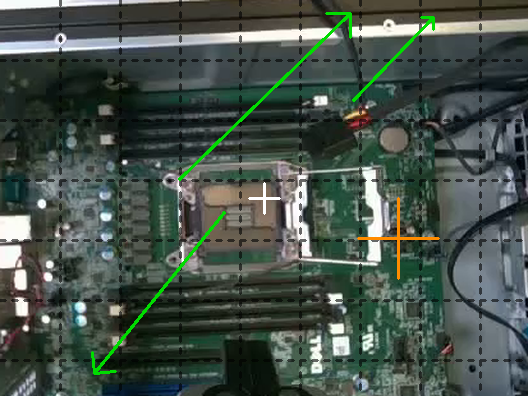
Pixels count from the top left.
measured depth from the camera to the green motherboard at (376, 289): 37.5 centimeters
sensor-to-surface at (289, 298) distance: 36.5 centimeters
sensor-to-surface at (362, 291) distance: 37.4 centimeters
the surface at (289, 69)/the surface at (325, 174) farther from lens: the surface at (325, 174)
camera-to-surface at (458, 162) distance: 39.6 centimeters
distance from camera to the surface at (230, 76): 32.1 centimeters
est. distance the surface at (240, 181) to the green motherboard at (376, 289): 12.4 centimeters
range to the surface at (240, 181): 36.0 centimeters
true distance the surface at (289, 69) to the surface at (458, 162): 16.4 centimeters
